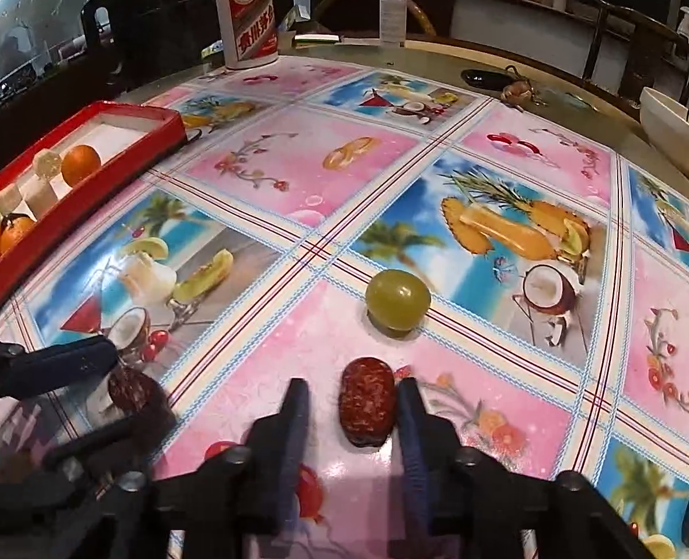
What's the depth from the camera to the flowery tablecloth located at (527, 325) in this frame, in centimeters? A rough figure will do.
Approx. 14 cm
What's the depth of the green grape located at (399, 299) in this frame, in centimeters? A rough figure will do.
Approx. 13 cm
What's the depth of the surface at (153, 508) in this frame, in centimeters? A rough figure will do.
Approx. 6 cm
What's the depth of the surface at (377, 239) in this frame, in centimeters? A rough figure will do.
Approx. 18 cm
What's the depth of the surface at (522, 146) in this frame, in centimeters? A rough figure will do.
Approx. 25 cm
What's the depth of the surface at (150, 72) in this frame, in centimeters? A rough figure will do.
Approx. 48 cm
